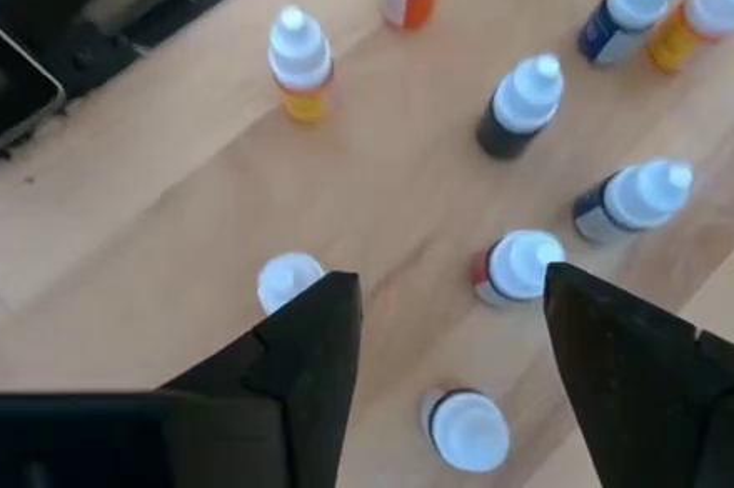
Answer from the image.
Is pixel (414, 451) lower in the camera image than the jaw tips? Yep.
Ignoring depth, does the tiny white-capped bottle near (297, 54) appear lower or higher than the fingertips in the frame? Higher.
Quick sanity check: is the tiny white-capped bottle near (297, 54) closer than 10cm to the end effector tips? Yep.
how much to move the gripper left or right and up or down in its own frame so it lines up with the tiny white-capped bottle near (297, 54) Left: 3.9cm, up: 3.9cm.
